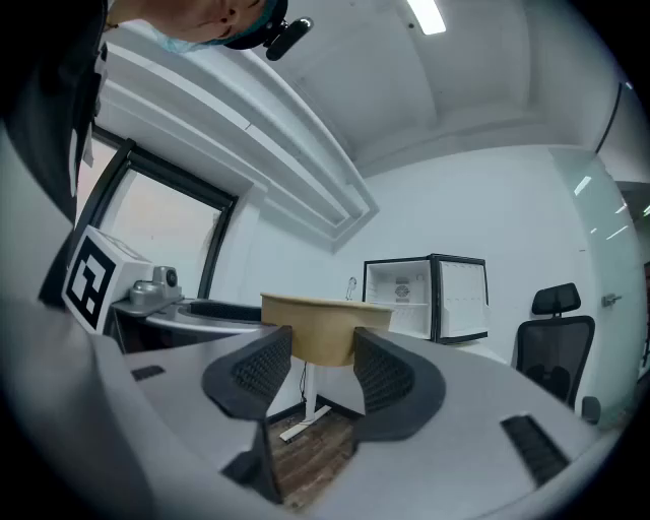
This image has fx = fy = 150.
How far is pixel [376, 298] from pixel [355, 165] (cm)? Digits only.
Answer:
175.8
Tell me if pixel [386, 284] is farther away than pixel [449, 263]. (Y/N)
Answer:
Y
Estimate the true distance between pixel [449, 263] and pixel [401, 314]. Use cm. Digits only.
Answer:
45.6
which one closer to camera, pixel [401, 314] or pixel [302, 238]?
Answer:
pixel [401, 314]
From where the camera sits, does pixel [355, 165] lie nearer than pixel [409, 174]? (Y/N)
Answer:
N
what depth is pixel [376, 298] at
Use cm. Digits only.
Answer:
104.5
